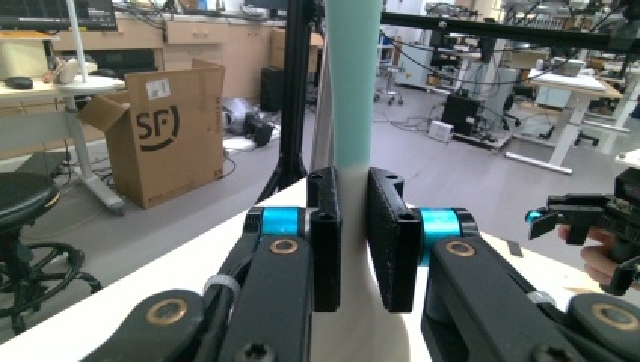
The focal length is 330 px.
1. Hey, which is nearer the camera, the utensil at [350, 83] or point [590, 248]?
The utensil at [350, 83]
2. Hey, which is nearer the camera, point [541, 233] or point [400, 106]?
Point [541, 233]
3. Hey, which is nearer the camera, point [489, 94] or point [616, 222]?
Point [616, 222]
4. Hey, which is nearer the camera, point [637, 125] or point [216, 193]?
Point [216, 193]
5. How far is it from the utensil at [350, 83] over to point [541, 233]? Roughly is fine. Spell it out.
Three hundred seventy millimetres
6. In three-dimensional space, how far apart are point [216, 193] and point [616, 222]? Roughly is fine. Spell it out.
One thousand seven hundred sixty-five millimetres
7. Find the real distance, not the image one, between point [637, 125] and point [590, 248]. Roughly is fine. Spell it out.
Five thousand one hundred twenty millimetres
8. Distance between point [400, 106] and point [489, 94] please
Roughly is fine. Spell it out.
One thousand one hundred forty-two millimetres
